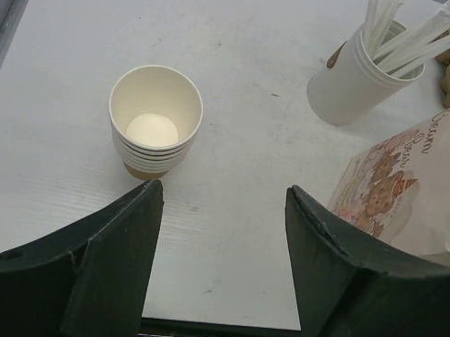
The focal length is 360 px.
To tow the white cup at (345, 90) further from the centre of the photo, which side of it should the rope be tied to, left or right?
(A) left
(B) right
-> (B)
To tow the white cup toward the nearer side edge of the picture, do you pull it left?
(A) yes
(B) no
-> (B)
